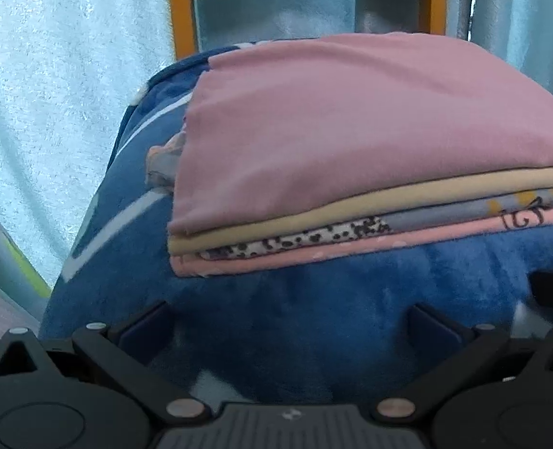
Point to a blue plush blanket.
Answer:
(346, 306)

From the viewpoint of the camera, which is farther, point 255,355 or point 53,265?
point 53,265

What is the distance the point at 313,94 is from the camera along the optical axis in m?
0.222

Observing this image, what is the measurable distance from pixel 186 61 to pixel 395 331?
434 mm

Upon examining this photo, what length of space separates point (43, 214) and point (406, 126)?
0.599 m

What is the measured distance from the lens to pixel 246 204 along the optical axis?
0.171m

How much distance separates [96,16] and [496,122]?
1.734 ft

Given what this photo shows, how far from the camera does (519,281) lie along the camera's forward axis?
169 millimetres

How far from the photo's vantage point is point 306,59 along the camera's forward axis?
0.264m

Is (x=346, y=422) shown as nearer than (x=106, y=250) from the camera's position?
Yes

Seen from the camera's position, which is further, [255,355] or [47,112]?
[47,112]

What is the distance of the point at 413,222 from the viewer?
0.179 meters

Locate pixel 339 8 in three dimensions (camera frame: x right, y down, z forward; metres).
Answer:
(0.129, -0.458, 0.650)

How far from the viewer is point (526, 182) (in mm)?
169

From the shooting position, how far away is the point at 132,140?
13.02 inches

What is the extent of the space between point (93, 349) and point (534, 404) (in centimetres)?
10.4

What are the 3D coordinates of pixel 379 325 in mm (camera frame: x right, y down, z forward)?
(48, 48, 160)

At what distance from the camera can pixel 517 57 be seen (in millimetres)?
547
